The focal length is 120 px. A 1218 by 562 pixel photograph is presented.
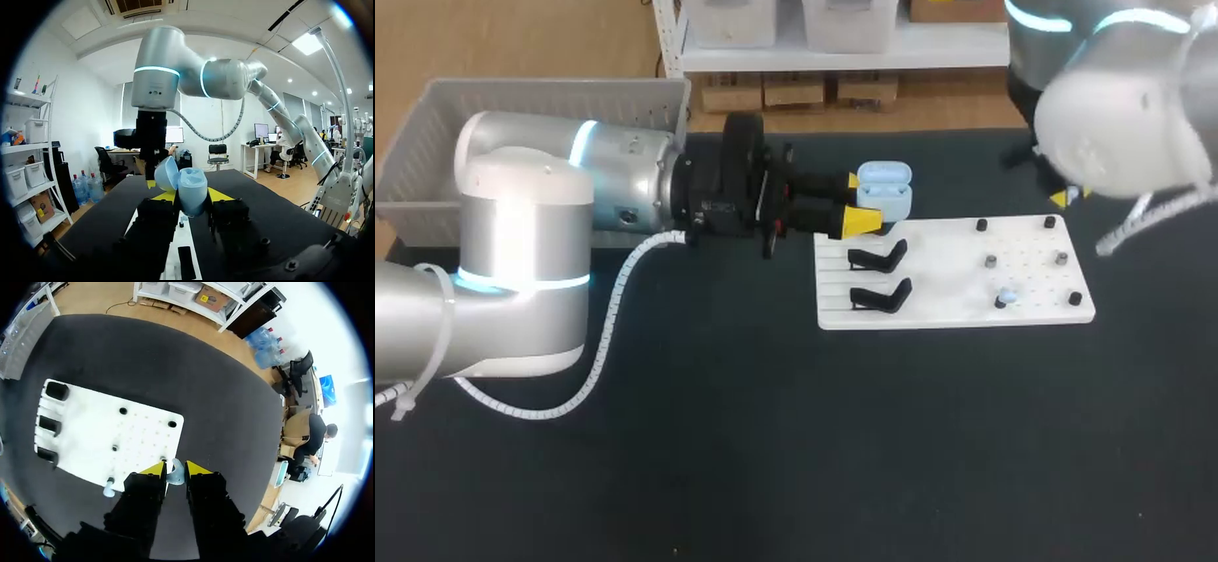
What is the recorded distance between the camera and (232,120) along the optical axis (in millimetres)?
2949

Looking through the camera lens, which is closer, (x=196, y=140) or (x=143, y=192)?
(x=143, y=192)

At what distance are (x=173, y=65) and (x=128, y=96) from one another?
3198mm

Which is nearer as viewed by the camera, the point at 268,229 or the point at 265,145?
the point at 268,229

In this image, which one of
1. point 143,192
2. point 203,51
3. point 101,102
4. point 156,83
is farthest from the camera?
point 101,102

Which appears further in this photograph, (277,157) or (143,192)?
(277,157)

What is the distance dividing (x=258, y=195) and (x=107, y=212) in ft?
1.73

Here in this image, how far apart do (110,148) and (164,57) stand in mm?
2913

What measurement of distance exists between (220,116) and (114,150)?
2.61 m

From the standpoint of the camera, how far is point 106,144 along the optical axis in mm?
2414

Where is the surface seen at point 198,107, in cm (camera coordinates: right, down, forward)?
(14.7, -83.9, 288.5)

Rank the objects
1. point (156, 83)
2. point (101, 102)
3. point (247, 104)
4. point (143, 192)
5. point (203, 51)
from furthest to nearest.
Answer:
point (247, 104) > point (101, 102) > point (203, 51) > point (143, 192) > point (156, 83)

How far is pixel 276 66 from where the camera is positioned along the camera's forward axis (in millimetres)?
1830

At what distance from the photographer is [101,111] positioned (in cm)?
219.8

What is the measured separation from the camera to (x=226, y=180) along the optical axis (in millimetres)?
573

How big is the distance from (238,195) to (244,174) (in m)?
2.56

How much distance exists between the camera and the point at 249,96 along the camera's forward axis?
111.11 inches

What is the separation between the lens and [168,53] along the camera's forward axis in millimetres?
175

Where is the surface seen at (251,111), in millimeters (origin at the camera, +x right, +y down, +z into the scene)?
(1519, -788, 2832)

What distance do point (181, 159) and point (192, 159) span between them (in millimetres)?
374

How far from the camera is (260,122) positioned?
2.87 m

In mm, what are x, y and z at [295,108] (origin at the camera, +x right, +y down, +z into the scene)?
(3676, -1201, 3119)

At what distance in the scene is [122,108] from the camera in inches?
107.27
